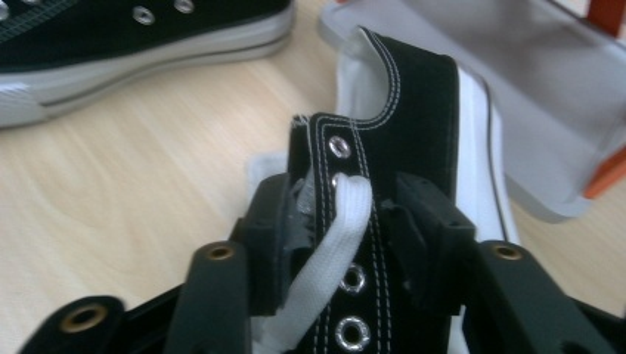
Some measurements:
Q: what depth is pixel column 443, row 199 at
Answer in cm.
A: 8.5 cm
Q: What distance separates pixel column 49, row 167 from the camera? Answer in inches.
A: 6.5 in
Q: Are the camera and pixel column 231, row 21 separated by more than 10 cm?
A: yep
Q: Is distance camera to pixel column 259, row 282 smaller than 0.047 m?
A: nope
